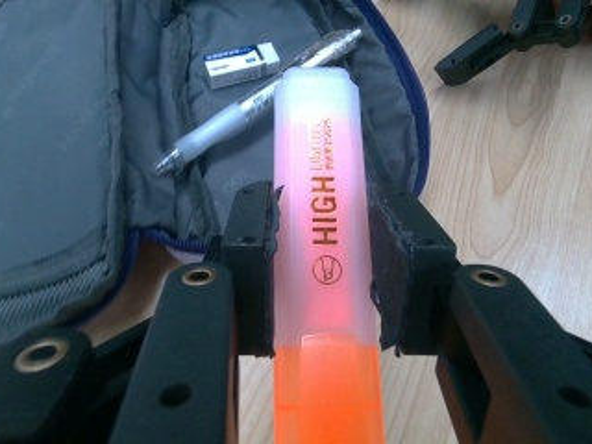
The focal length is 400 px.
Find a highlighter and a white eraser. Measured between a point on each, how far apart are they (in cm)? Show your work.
Highlighter: pixel (326, 357), depth: about 8.0 cm
White eraser: pixel (237, 65), depth: about 23.1 cm
Difference across the image: about 12.4 cm
Depth difference = 23.1 - 8.0 = 15.1 cm
Total distance = sqrt(difference across the image^2 + depth difference^2) = sqrt(12.4^2 + 15.1^2) = 19.5 cm
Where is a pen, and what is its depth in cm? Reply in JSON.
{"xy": [335, 45], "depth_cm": 23.4}
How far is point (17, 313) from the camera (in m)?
0.15
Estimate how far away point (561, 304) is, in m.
0.20
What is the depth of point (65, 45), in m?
0.20
